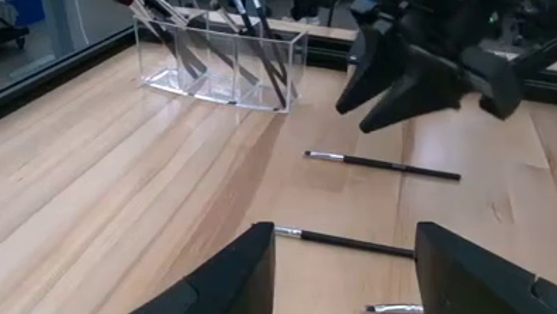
**Align with the silver ferrule located at column 291, row 234: left or right?
Options: right | left**
left

**How far ahead of the fingertips, along the approach axis, is the silver ferrule located at column 291, row 234?
Options: 13.2 centimeters | 19.7 centimeters**
19.7 centimeters

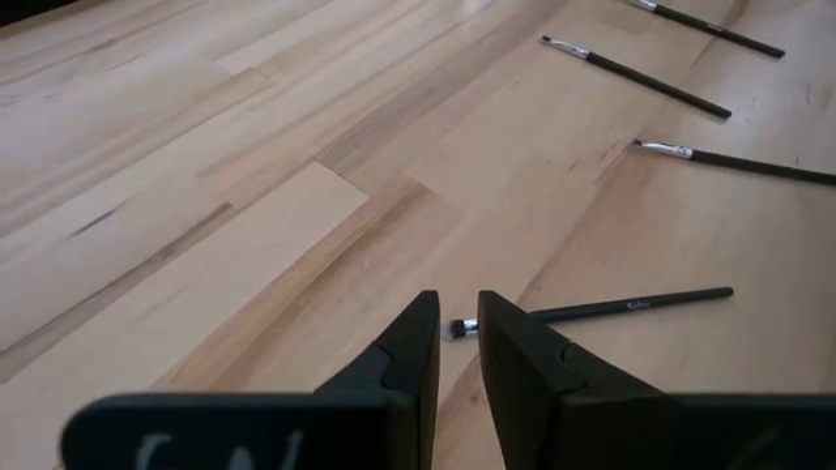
**Align with the silver ferrule located at column 572, row 50: left or right?
Options: right | left**
right

**How far ahead of the fingertips, along the approach axis, is the silver ferrule located at column 572, row 50?
Options: 12.9 centimeters | 93.0 centimeters | 48.2 centimeters | 24.9 centimeters**
24.9 centimeters

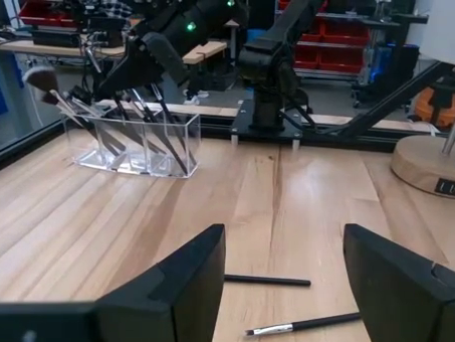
**How far ahead of the fingertips, along the approach axis, is the silver ferrule located at column 281, row 328?
Options: 10.4 centimeters | 6.5 centimeters | 16.5 centimeters | 26.4 centimeters**
10.4 centimeters

